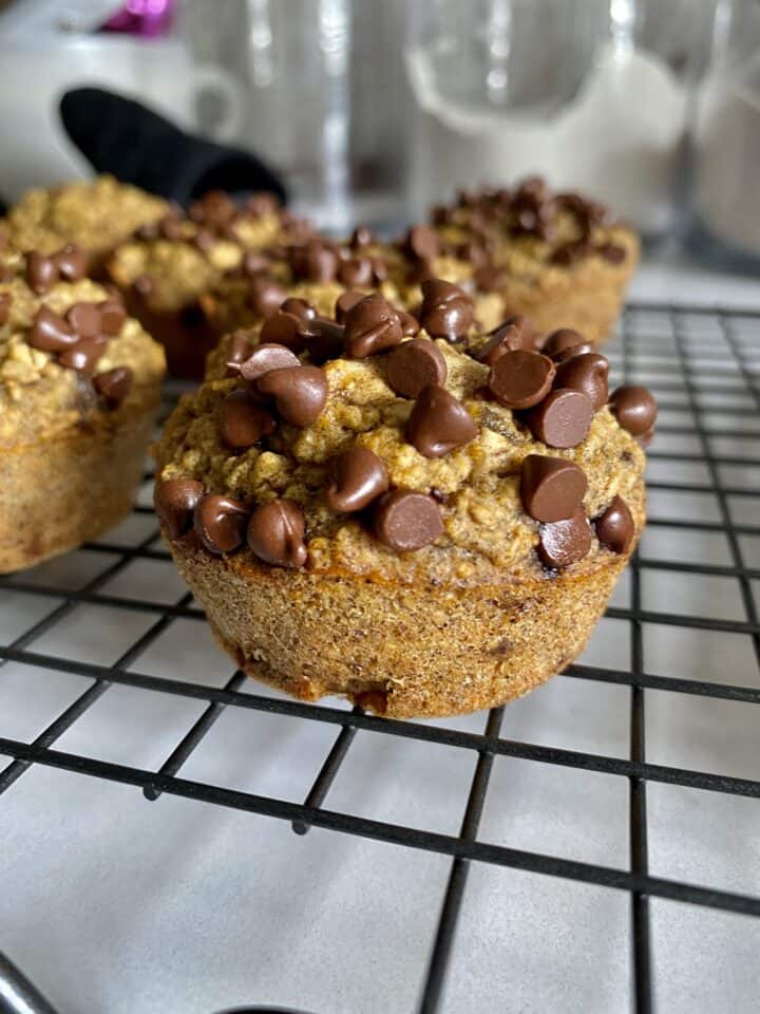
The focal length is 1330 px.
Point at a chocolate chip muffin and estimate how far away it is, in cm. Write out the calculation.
Position in the image: (404, 504)
Edges: (159, 517), (641, 491)
Size in pixels = √((641 - 159)² + (517 - 491)²) = 483 px
Physical size ≈ 7.3 cm
Depth = focal length · physical size / size in pixels = 1330 · 7.3 / 483 = 20.1 cm
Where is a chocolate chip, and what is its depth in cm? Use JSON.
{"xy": [439, 423], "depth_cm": 19.2}
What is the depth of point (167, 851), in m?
0.197
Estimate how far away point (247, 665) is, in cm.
21.9
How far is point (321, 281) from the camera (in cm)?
28.6
